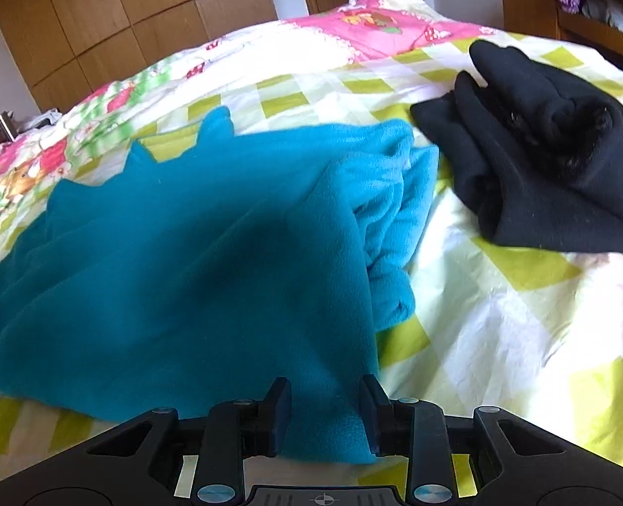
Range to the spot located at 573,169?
16.7 centimetres
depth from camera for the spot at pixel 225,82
55.1 centimetres
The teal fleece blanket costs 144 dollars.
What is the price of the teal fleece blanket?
144 dollars
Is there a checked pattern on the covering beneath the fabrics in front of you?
Yes, there is.
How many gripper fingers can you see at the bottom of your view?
Two gripper fingers are visible.
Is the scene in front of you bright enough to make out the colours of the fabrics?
Yes, the scene is brightly lit and the fabric colours show clearly.
